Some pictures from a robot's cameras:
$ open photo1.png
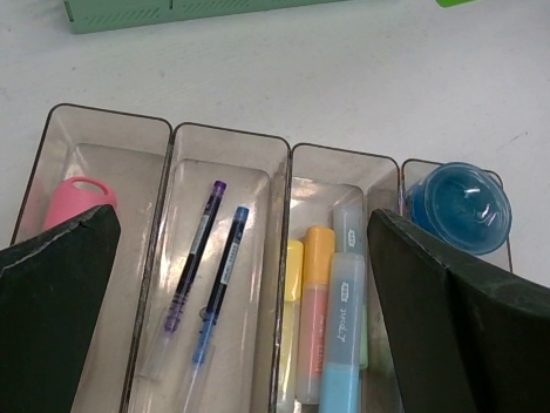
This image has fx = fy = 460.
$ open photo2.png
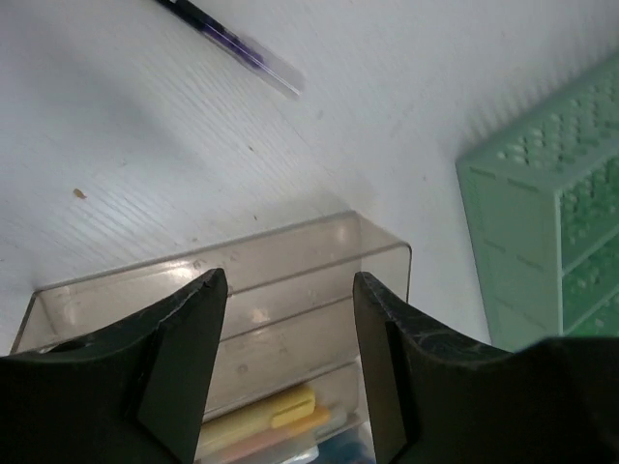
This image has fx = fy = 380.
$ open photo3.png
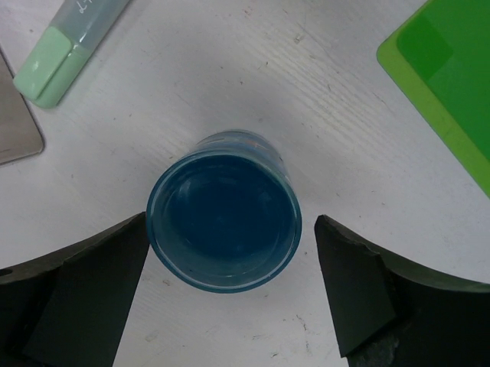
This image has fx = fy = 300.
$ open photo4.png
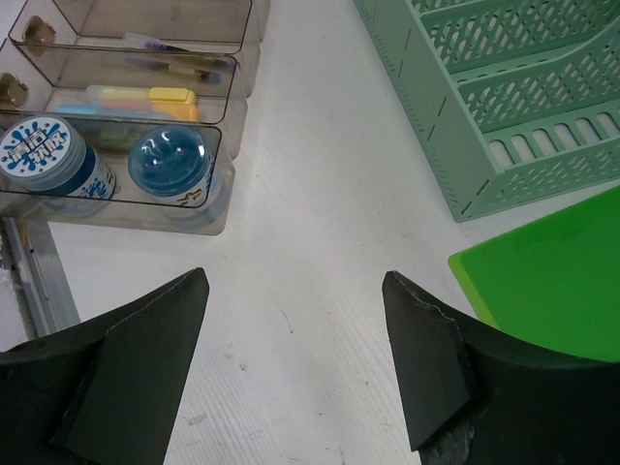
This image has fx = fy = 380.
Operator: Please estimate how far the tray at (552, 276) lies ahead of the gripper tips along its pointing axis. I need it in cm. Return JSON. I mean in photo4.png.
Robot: {"value_cm": 10.0}
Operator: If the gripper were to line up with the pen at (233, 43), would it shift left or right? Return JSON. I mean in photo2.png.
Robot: {"value": "left"}
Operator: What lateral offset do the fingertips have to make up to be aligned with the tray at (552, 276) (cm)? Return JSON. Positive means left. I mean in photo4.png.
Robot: {"left_cm": -21.6}
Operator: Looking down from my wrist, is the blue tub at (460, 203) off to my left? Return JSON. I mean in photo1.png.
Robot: {"value": false}
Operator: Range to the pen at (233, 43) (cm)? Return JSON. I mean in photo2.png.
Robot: {"value_cm": 21.0}
